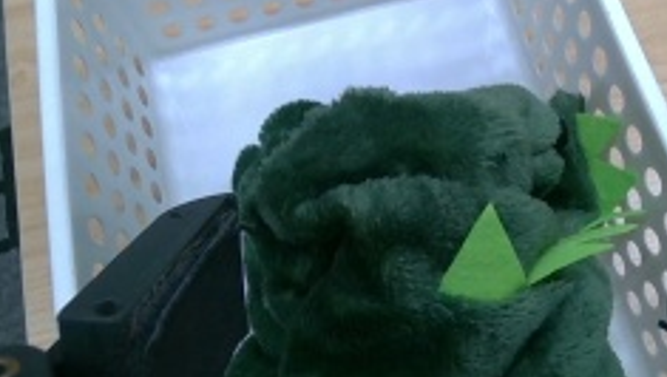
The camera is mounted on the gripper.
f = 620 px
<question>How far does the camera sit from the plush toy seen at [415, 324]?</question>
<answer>About 12.4 centimeters.</answer>
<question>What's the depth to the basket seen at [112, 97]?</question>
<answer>About 22.2 centimeters.</answer>
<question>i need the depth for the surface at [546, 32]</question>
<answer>About 22.3 centimeters.</answer>
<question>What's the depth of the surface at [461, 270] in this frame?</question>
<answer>About 12.3 centimeters.</answer>
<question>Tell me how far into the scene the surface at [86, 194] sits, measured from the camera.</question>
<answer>About 18.5 centimeters.</answer>
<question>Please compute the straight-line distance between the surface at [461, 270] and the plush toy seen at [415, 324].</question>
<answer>About 1.4 centimeters.</answer>
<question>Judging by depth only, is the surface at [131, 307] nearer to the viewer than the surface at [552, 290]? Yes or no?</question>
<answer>Yes.</answer>
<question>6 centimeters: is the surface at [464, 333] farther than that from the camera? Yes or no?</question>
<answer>Yes.</answer>
